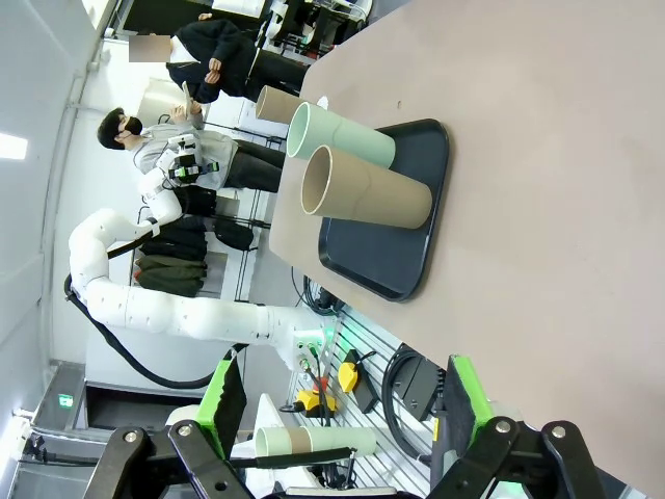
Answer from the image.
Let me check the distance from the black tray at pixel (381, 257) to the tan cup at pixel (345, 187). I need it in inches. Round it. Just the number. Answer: 7
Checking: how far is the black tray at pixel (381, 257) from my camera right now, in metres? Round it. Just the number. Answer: 0.58
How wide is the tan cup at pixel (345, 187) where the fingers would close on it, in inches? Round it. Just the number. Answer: 3
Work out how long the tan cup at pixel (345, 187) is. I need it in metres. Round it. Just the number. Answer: 0.17
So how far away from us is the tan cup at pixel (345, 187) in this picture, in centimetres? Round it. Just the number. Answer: 42
